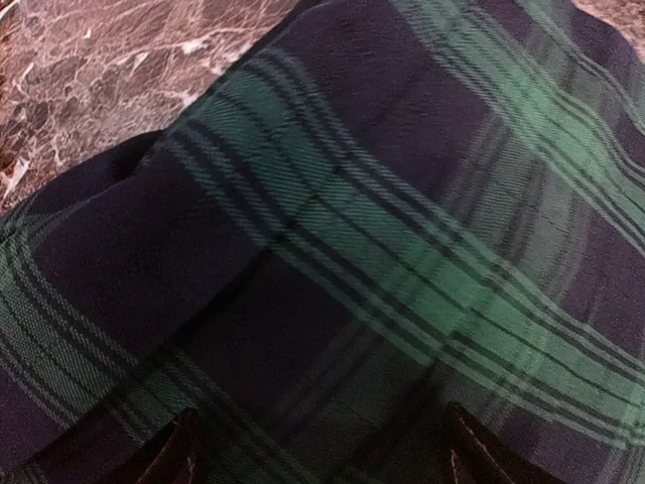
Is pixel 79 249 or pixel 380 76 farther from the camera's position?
pixel 380 76

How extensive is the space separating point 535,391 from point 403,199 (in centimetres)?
9.2

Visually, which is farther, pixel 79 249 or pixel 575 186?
pixel 575 186

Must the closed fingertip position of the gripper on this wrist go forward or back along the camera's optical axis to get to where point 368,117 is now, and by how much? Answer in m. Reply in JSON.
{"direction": "forward", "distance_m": 0.022}

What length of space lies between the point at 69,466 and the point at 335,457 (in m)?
0.101

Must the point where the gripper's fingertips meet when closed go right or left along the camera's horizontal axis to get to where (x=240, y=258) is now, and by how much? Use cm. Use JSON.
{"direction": "left", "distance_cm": 2.5}

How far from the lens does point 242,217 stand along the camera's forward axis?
4.20 inches

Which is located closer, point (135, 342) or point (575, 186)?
point (135, 342)

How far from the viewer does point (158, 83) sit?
11.4cm

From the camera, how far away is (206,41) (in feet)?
0.380

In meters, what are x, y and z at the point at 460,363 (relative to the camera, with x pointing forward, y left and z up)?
(0.107, -0.051, -0.041)

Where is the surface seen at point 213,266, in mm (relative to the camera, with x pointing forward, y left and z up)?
(103, 31, -7)

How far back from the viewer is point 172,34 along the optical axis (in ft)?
0.381

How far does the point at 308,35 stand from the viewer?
0.368 feet

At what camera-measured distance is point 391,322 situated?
108 millimetres

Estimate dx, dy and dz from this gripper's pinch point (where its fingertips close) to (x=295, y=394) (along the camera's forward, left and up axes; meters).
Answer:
(0.009, 0.008, 0.007)

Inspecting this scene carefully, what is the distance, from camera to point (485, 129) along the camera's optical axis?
0.396 feet

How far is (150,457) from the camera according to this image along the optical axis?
63 millimetres

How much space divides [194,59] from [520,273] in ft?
0.488

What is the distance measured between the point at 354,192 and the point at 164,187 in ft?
0.201

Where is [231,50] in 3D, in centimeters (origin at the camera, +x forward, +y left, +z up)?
(11.6, 3.1, 7.3)

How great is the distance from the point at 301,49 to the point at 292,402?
120mm

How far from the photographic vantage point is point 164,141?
0.342ft

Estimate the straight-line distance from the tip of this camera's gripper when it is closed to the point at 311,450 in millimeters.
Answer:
14

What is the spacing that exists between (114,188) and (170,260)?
0.102 ft
